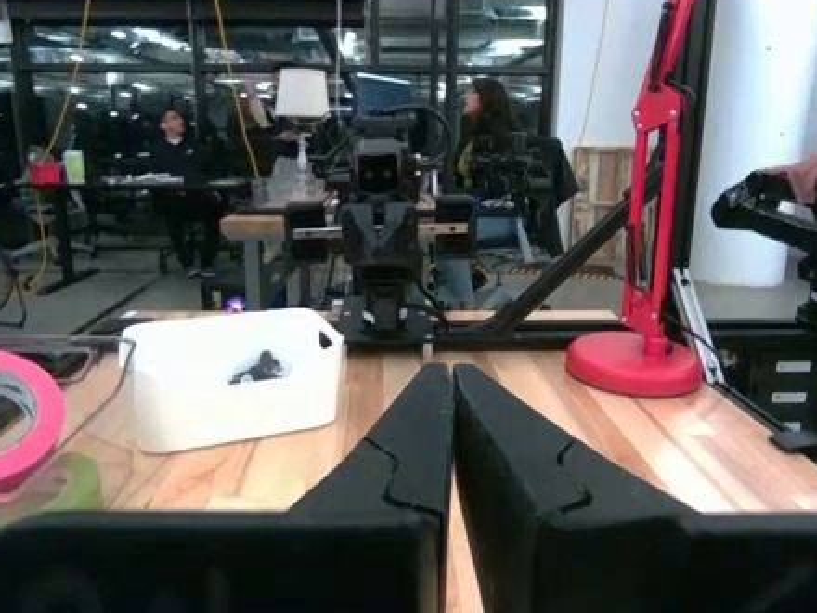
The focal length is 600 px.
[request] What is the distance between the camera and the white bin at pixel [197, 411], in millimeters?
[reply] 513 mm
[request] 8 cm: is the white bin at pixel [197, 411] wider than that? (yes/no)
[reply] yes
